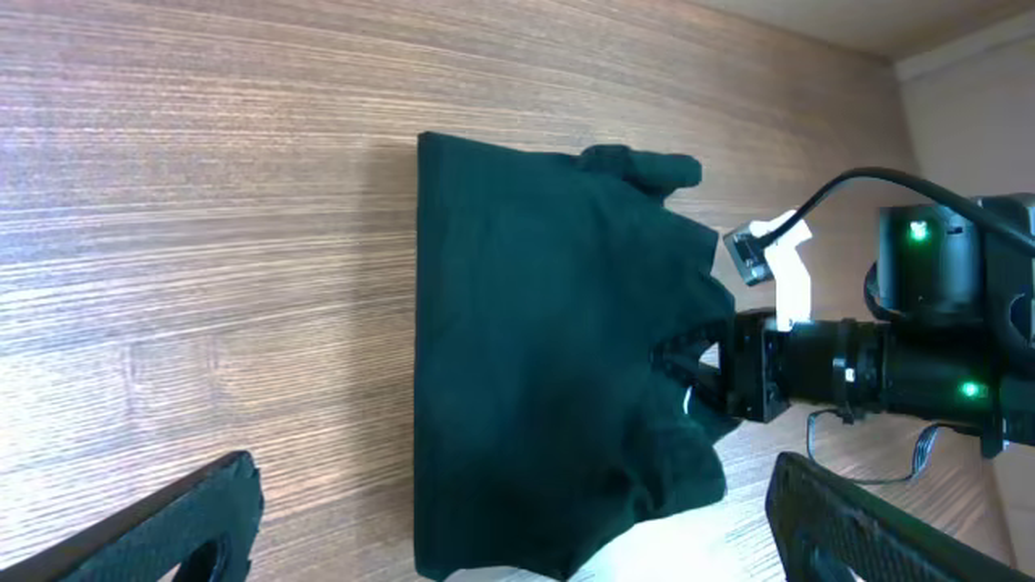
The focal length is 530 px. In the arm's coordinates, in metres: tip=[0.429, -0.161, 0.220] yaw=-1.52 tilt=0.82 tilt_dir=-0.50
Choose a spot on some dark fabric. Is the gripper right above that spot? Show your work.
Dark fabric: pixel (561, 451)
Spot straight below the gripper: (310, 428)
Error right in the image ≈ 0.168 m
Error up in the image ≈ -0.018 m
Image right, in the arm's axes = (cos(yaw), sin(yaw)) = (cos(-1.52), sin(-1.52)) = (0.051, -0.999)
Image up, in the arm's axes = (-sin(yaw), cos(yaw)) = (0.999, 0.051)
Move = error right × image right + error up × image up = 0.168 × (0.051, -0.999) + (-0.018) × (0.999, 0.051) = (-0.009, -0.169) m
New position = tip + move = (0.429, -0.161) + (-0.009, -0.169) = (0.420, -0.330) m
Distance to move = √((-0.009)² + (-0.169)²) = 0.169 m
Lined up (within 0.02 m)? 0.169 ≥ 0.02, so no
